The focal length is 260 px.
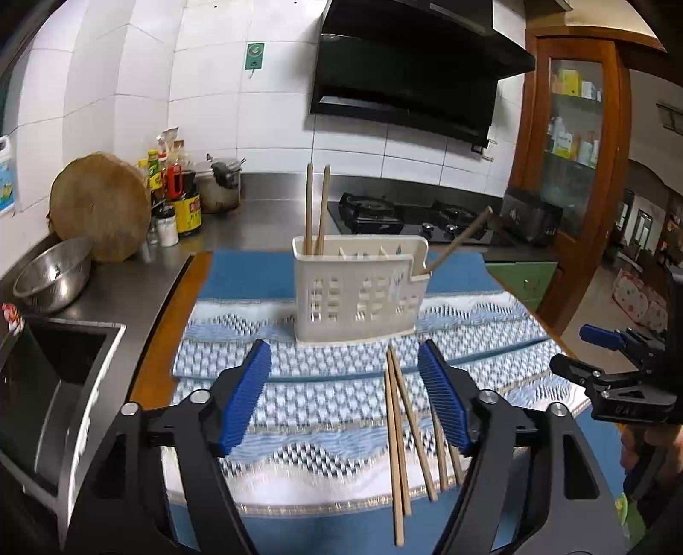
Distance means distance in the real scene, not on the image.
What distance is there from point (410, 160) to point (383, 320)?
1.023m

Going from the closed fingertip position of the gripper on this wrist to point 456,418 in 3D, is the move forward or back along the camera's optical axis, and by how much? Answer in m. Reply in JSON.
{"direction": "back", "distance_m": 0.063}

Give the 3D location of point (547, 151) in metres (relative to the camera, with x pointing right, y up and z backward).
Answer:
(1.148, 0.703, -1.032)

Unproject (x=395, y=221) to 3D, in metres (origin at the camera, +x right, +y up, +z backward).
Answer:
(0.187, 0.198, -0.936)

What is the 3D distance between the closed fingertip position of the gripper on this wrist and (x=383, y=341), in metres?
0.280

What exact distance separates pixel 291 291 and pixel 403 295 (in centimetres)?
21.4

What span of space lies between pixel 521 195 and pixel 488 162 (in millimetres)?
346

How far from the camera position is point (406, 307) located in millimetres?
381

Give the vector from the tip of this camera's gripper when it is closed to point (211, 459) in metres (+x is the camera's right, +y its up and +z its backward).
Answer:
(-0.033, -0.011, 0.083)

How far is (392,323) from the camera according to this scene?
0.390 metres

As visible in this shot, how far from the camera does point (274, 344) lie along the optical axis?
0.360 metres

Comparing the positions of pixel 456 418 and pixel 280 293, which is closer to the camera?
pixel 456 418

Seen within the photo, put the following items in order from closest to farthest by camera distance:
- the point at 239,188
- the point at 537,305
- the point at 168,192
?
the point at 168,192, the point at 239,188, the point at 537,305

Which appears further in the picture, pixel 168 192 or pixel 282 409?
pixel 168 192

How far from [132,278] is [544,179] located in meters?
1.840

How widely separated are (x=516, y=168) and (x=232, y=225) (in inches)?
60.81

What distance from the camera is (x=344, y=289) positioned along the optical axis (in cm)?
32.9

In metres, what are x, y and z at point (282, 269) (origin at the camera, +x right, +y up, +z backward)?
(-0.127, 0.014, -0.534)

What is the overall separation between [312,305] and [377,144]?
995mm

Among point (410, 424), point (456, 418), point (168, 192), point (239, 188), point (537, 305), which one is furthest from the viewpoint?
point (537, 305)

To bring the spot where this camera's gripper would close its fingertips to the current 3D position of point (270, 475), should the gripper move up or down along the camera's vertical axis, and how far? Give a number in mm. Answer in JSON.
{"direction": "down", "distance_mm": 169}

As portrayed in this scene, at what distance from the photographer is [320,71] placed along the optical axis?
31.38 inches

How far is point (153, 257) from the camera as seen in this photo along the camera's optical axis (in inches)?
22.34

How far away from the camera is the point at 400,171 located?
3.850ft

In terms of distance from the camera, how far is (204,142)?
899 mm

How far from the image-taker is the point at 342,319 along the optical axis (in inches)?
14.03

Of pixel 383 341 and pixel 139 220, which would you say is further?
pixel 139 220
